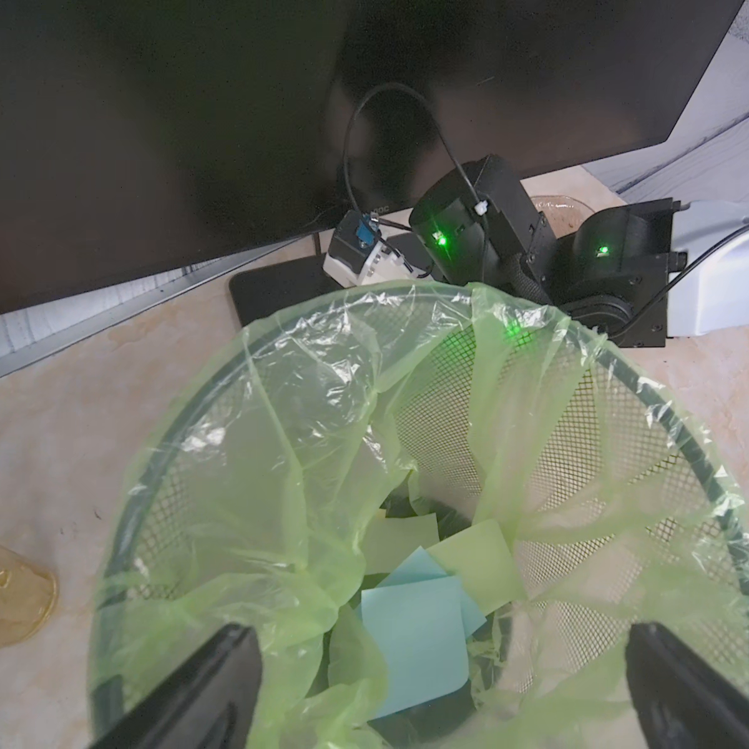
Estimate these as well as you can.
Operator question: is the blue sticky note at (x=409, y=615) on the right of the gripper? No
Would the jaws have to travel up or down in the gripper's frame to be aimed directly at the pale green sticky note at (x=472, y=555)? down
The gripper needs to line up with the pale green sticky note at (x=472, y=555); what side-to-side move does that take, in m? right: 0.034
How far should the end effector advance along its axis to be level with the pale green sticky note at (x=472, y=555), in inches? 6.2
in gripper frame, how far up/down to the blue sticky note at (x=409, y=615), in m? down: 0.175
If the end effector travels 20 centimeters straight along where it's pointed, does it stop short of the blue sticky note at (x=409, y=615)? No
